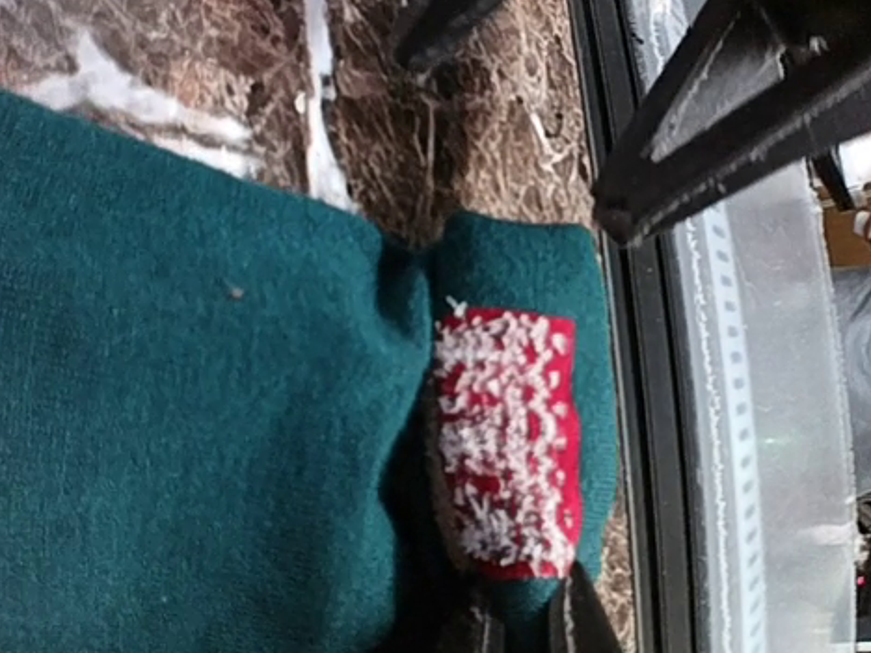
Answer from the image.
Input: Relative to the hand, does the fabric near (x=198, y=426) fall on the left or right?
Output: left
